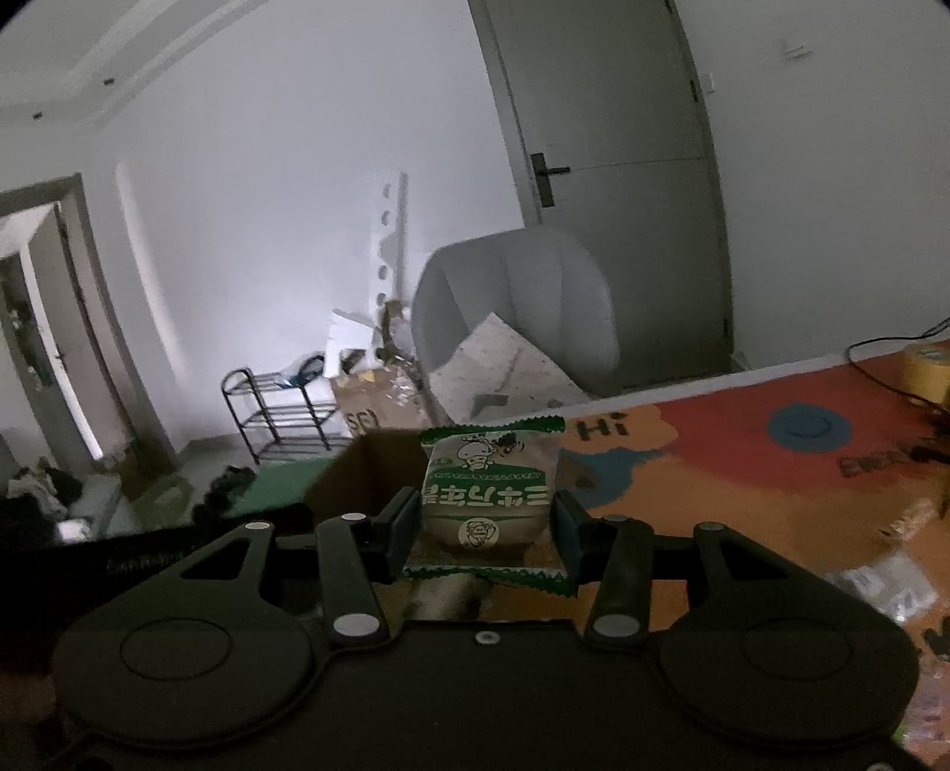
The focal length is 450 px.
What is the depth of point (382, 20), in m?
1.389
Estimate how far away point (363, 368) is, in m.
1.834
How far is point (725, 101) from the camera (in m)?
1.240
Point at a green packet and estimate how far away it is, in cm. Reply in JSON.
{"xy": [490, 477], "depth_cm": 14.4}
